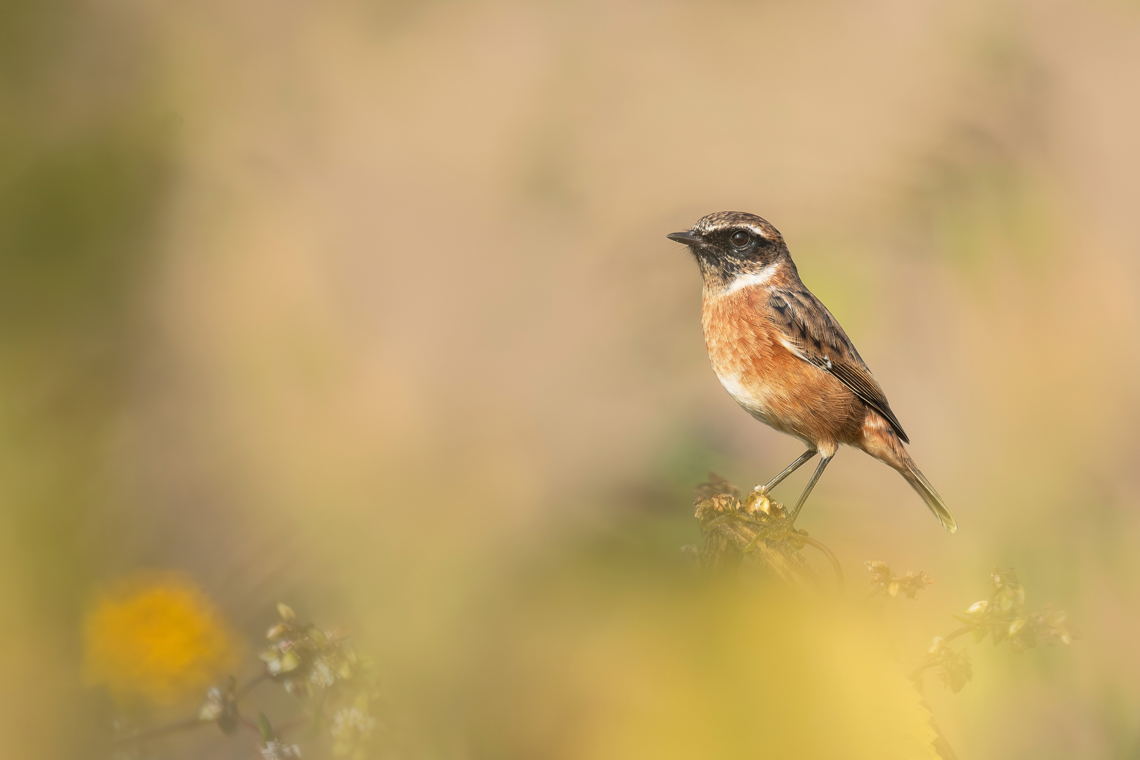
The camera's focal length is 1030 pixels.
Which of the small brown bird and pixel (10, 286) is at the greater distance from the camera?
That would be the small brown bird.
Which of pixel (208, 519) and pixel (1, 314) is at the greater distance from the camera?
That would be pixel (208, 519).
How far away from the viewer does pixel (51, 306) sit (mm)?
It's roughly 184 millimeters from the lens.
